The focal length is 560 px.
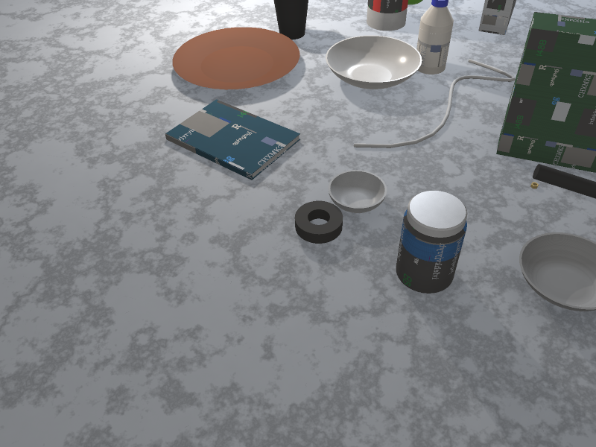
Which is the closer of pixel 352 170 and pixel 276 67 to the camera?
pixel 352 170

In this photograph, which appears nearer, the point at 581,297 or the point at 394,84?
the point at 581,297

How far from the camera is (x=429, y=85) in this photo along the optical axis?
42.53 inches

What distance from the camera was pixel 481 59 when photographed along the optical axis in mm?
1145

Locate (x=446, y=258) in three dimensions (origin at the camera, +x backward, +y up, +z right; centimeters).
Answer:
(-67.0, -4.1, 17.7)

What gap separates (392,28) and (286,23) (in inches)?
9.42

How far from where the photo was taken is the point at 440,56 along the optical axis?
1085 mm

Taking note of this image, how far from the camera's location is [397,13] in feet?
4.01

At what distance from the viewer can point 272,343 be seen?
2.210 ft

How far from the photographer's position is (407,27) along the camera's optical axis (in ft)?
4.12

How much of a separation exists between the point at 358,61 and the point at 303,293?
59.9 cm

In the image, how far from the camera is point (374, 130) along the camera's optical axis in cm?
97.8

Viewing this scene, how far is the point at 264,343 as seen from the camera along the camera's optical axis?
0.67m

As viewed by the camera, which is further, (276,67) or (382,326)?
(276,67)

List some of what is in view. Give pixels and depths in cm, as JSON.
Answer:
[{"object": "jar", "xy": [430, 241], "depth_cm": 65.1}, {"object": "bowl", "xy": [561, 270], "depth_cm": 73.9}, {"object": "book", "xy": [233, 138], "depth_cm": 94.9}]

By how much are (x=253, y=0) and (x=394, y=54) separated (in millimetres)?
442

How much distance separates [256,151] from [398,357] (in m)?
0.43

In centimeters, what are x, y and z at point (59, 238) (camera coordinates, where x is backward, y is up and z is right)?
(-80.8, -2.1, -34.2)
